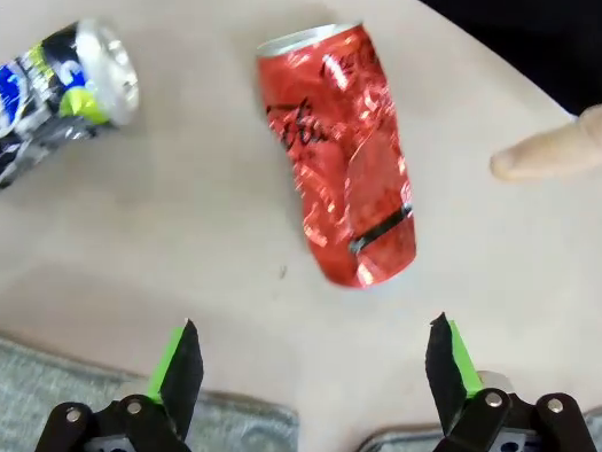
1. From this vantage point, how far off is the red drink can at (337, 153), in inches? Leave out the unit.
7.1
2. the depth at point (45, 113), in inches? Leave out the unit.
5.7
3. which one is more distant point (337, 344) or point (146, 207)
point (337, 344)
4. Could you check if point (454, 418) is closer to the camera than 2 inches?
no
